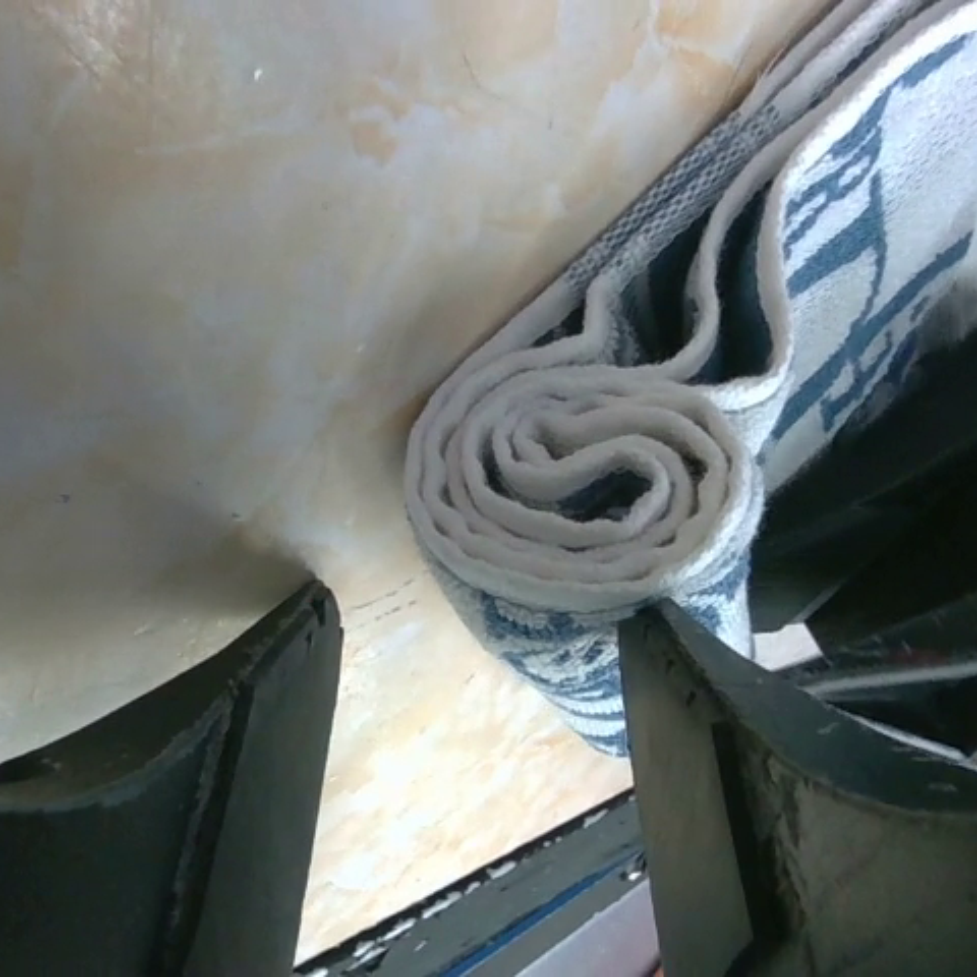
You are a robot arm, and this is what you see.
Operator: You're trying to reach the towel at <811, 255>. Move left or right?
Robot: right
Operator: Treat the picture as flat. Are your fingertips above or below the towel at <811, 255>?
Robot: below
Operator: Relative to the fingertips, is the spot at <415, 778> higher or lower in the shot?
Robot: lower
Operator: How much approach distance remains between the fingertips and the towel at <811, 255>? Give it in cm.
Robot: approx. 5.2 cm
